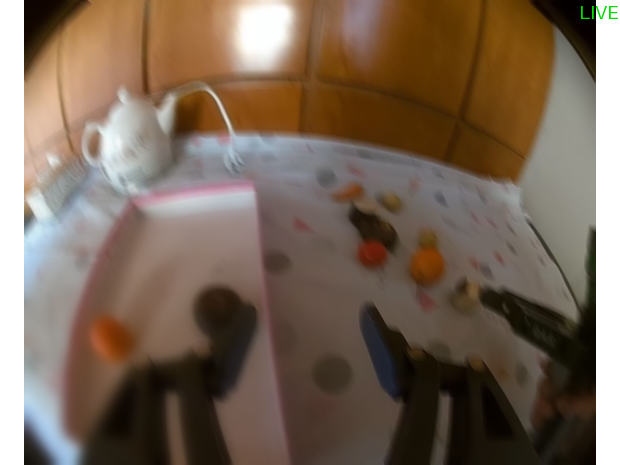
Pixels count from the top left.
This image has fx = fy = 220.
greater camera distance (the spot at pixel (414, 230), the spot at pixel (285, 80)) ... the spot at pixel (285, 80)
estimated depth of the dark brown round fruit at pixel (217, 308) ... 0.15 m
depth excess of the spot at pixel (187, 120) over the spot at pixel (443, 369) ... 0.31 m
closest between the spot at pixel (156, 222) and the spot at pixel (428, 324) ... the spot at pixel (428, 324)
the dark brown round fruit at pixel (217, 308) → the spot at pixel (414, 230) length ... 0.27 m
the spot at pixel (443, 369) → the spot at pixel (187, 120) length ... 0.55 m
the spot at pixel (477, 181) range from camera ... 0.45 m
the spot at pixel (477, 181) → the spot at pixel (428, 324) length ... 0.52 m
